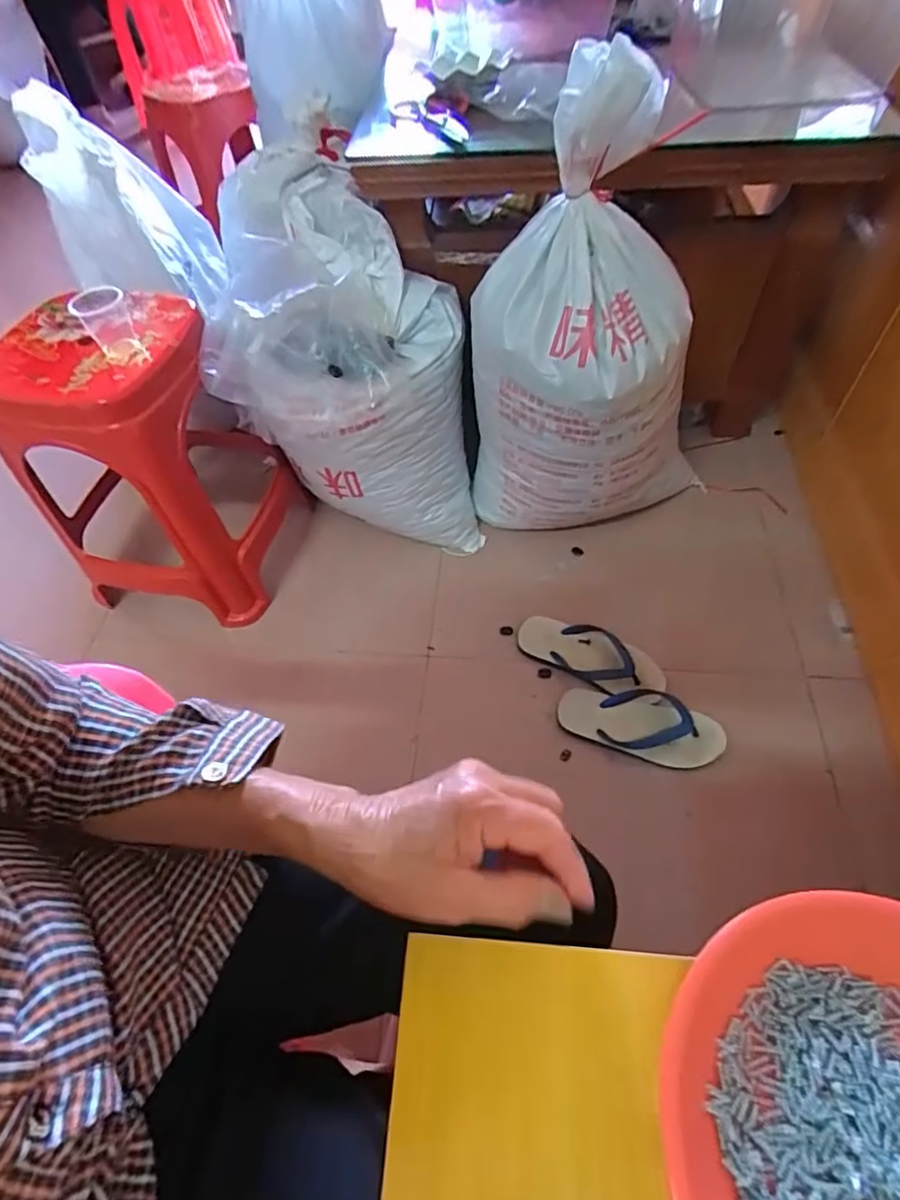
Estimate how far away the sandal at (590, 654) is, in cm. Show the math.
Edges: (521, 624), (666, 688)
Actual size ≈ 25.9 cm
Size in pixels = √((666 - 521)² + (688 - 624)²) = 158 px
Focal length ≈ 590 px
Distance = focal length × actual size / size in pixels = 590 × 25.9 / 158 = 96.7 cm
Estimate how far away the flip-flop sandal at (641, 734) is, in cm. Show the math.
Edges: (563, 694), (724, 753)
Actual size ≈ 25.9 cm
Size in pixels = √((724 - 563)² + (753 - 694)²) = 171 px
Distance = focal length × actual size / size in pixels = 590 × 25.9 / 171 = 89.4 cm
